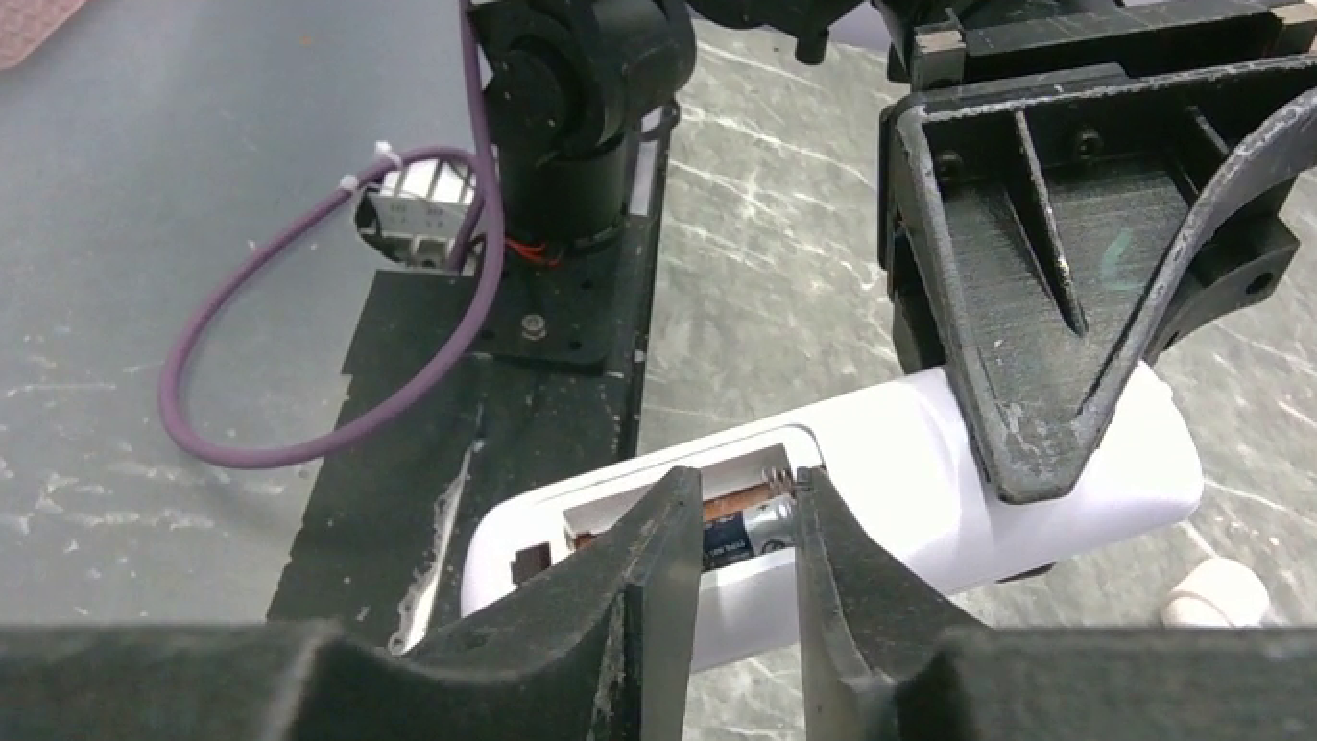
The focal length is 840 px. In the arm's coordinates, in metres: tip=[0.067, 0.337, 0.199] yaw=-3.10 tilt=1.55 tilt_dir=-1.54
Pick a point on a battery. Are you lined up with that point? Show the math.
Battery: at (745, 534)
Spot straight below the gripper: (739, 499)
Gap right in the picture ≈ 0.002 m
Gap up in the picture ≈ -0.007 m
Picture right, in the arm's axes = (cos(yaw), sin(yaw)) = (cos(-3.10), sin(-3.10)) = (-0.999, -0.042)
Picture up, in the arm's axes = (-sin(yaw), cos(yaw)) = (0.042, -0.999)
Move = gap right × picture right + gap up × picture up = 0.002 × (-0.999, -0.042) + (-0.007) × (0.042, -0.999) = (-0.002, 0.007) m
New position = tip + move = (0.067, 0.337) + (-0.002, 0.007) = (0.065, 0.344) m
Distance to move = √((-0.002)² + 0.007²) = 0.007 m
Lined up (within 0.02 m)? 0.007 < 0.02, so yes
